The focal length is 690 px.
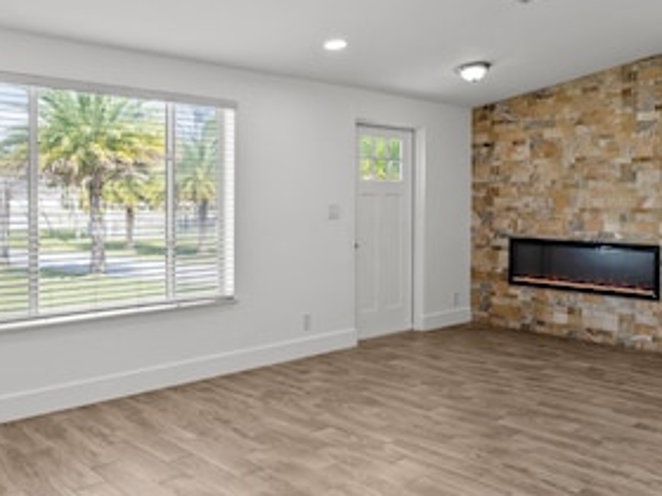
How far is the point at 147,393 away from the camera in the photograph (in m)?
4.86

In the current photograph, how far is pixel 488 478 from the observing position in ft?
10.9

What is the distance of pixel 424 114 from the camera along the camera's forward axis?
270 inches

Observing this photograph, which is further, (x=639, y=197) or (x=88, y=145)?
(x=639, y=197)

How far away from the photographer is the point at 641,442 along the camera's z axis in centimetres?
375

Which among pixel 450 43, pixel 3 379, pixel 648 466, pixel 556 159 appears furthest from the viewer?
pixel 556 159

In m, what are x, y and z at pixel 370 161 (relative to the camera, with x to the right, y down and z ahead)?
(0.39, -0.84, 6.57)

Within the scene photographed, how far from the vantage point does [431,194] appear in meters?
6.97

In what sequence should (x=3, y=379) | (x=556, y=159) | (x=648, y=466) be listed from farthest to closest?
(x=556, y=159), (x=3, y=379), (x=648, y=466)

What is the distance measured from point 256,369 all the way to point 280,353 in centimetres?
29

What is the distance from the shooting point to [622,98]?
5.98 meters

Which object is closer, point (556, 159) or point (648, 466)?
point (648, 466)

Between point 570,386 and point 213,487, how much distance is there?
281 centimetres

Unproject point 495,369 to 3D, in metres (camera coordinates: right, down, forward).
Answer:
(1.32, 0.96, 5.44)

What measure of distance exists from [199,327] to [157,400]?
2.26ft

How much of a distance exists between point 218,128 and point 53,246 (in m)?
1.53

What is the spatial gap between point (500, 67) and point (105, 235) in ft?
11.4

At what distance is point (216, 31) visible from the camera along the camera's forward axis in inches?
174

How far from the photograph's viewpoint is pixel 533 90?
6.68m

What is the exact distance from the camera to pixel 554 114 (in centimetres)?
655

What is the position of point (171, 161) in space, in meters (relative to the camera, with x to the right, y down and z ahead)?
(-1.14, -0.63, 5.01)

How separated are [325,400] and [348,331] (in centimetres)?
166

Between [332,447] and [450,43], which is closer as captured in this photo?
[332,447]
